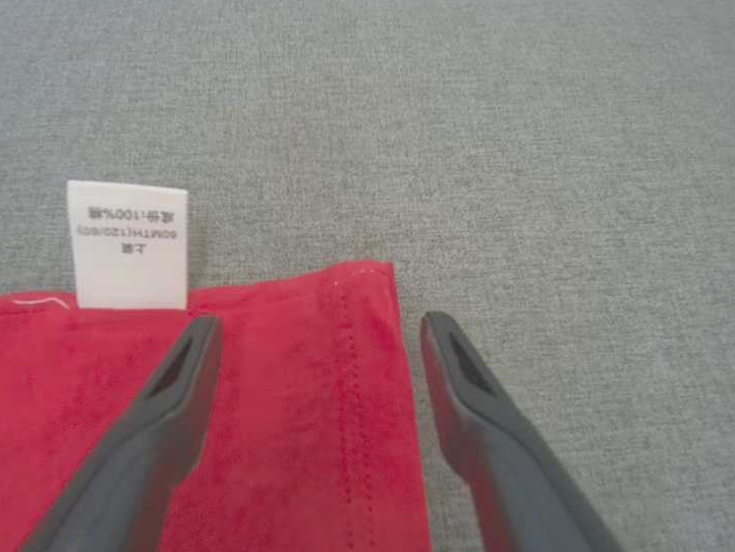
(1) how wide would u say the white care label at (127, 219) is
1: 0.014 metres 2: 0.082 metres 3: 0.046 metres 4: 0.025 metres
Solution: 4
